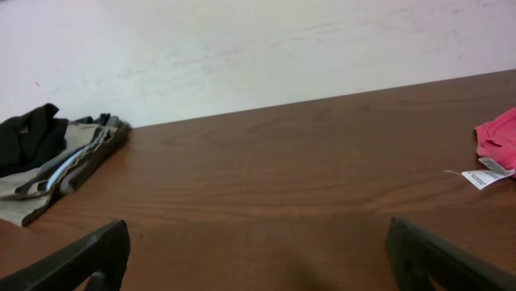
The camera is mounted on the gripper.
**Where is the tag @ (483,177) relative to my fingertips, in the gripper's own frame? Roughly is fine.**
10 in right, 4 in down, 7 in forward

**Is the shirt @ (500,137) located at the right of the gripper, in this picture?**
yep

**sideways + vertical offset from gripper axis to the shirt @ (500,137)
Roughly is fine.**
12 in right, 2 in down

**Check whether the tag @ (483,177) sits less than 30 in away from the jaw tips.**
yep

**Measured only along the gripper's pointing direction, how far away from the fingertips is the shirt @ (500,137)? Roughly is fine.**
about 9 in

